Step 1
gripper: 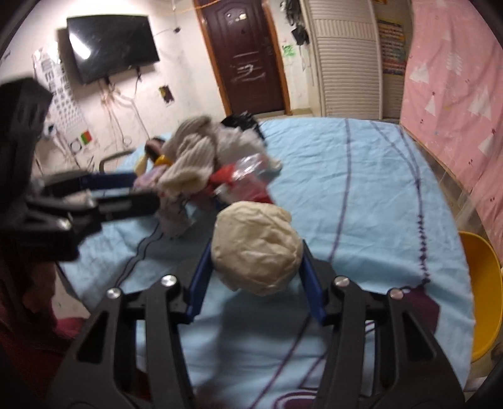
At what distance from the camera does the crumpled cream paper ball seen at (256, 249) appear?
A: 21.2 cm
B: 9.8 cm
B
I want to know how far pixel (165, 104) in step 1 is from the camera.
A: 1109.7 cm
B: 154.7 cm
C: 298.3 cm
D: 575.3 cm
B
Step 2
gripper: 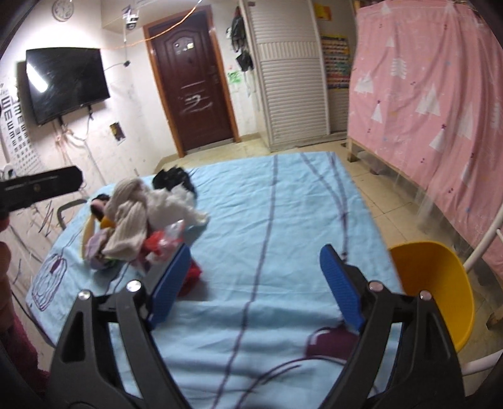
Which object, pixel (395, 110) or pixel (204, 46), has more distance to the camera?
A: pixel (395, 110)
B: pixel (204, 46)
B
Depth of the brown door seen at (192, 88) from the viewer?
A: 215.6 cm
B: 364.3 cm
A
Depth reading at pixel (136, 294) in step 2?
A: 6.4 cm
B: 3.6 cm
A
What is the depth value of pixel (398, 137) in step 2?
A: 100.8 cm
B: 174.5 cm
A
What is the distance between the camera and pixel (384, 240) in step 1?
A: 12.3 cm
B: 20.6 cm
A
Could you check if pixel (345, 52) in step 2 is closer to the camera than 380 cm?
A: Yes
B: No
A
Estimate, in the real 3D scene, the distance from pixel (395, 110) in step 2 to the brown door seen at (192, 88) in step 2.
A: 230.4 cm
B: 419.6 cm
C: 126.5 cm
A
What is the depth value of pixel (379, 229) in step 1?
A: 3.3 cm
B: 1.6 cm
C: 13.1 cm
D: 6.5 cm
C
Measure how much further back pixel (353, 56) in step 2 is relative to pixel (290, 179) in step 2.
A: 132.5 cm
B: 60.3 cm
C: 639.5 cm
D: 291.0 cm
A
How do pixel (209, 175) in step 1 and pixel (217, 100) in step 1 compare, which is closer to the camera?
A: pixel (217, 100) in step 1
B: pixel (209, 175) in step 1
B
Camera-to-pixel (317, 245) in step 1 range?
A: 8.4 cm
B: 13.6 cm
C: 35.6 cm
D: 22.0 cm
B
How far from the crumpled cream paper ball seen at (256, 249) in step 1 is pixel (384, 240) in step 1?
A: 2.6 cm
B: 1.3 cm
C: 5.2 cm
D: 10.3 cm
D
